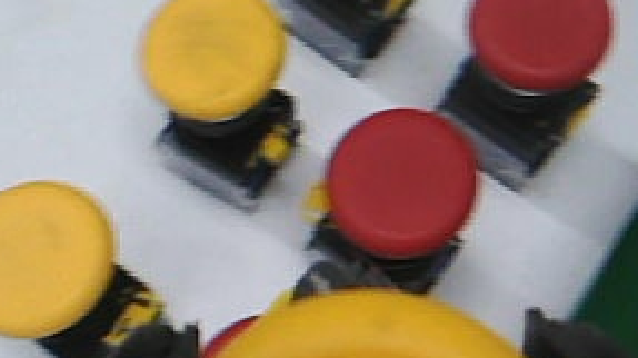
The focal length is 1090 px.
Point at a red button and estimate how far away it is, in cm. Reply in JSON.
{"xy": [541, 16], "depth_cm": 28.0}
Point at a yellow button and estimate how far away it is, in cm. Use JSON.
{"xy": [36, 252], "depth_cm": 26.0}
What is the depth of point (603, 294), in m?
0.261
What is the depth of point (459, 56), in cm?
36.0
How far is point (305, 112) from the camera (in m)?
0.352
